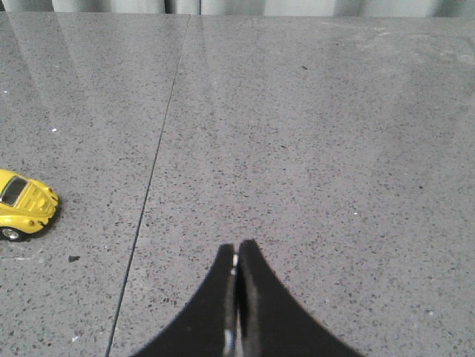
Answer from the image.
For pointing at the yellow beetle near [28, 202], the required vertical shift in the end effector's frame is down.
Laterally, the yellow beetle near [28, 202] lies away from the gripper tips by 15.5 cm to the left.
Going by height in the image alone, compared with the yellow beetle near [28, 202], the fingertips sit lower.
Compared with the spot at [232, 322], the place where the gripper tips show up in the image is higher.
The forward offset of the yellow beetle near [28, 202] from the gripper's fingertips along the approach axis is 14.5 cm.
